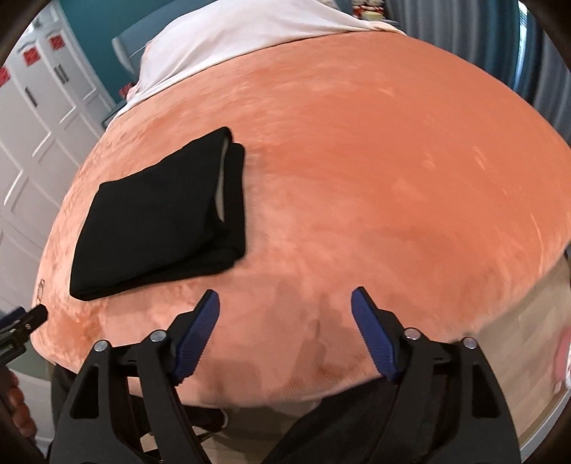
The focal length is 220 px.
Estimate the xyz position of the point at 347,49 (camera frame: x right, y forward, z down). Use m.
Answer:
(0.235, 0.553, -0.658)

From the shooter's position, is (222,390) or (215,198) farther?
(215,198)

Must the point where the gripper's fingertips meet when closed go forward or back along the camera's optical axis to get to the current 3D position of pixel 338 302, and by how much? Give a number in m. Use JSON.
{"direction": "forward", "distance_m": 0.047}

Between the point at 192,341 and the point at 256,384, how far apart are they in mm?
116

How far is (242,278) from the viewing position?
0.211m

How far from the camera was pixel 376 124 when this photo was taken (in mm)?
287

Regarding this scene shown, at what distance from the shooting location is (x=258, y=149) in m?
0.315

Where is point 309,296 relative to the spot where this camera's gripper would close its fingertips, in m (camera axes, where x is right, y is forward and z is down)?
(0.023, 0.057, 0.019)

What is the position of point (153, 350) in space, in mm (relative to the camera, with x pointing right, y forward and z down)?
(-48, 63, 44)

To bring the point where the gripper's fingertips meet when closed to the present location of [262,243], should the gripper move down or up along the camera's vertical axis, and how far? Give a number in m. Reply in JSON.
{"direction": "up", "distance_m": 0.026}

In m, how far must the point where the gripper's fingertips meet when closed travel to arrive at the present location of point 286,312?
0.064

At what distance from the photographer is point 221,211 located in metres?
0.214

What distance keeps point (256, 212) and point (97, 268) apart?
0.230 metres

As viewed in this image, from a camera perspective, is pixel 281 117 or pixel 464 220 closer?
pixel 464 220

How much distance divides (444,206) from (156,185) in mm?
347

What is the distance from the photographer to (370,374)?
138mm

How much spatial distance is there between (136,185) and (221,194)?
164mm

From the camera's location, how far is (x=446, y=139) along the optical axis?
240 millimetres

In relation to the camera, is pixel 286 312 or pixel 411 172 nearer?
pixel 286 312

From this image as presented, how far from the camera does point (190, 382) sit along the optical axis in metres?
0.165

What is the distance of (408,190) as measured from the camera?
0.705ft

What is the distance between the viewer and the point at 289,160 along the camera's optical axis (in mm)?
284

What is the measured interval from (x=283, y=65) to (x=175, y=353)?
736mm

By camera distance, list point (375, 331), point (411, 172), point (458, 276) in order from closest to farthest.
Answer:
point (375, 331)
point (458, 276)
point (411, 172)

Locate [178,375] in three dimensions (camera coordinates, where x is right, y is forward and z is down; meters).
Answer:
(-0.038, 0.061, 0.052)

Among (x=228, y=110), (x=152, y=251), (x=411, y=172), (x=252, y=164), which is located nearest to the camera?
(x=152, y=251)

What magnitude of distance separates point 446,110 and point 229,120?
0.430m
